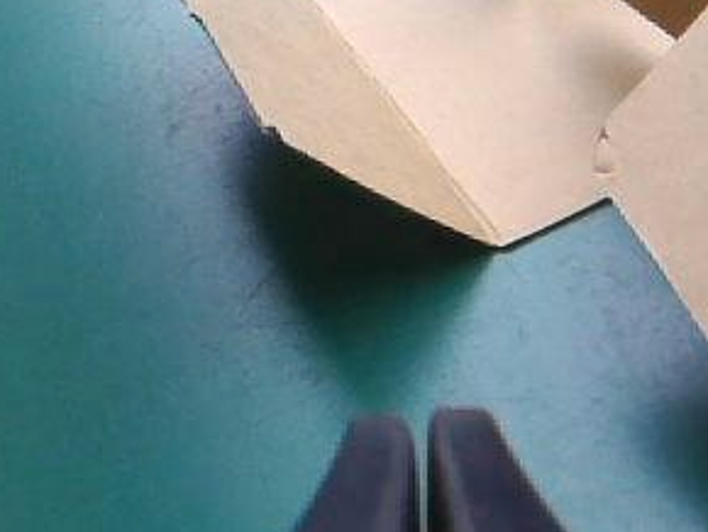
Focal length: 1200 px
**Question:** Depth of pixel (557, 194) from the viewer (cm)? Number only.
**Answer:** 39.3

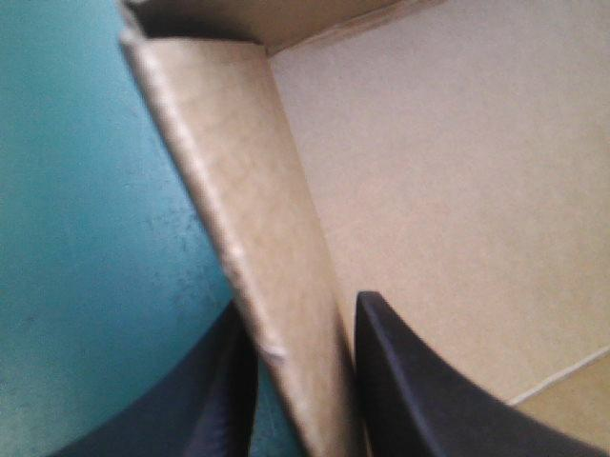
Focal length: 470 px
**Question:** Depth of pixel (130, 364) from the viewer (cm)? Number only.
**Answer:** 28.7

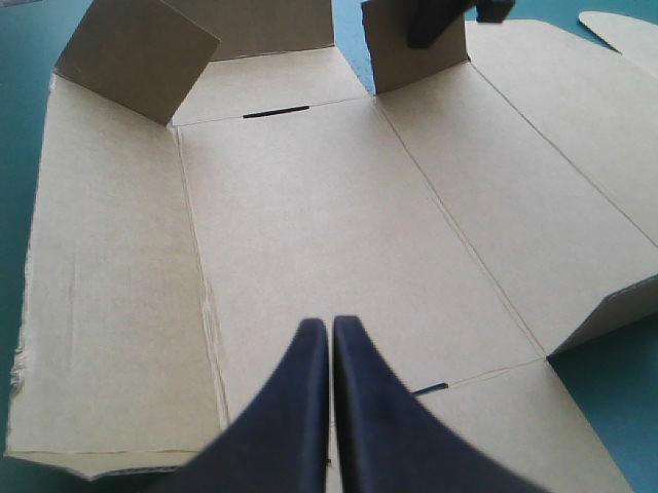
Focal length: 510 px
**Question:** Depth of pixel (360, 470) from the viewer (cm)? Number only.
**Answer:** 6.2

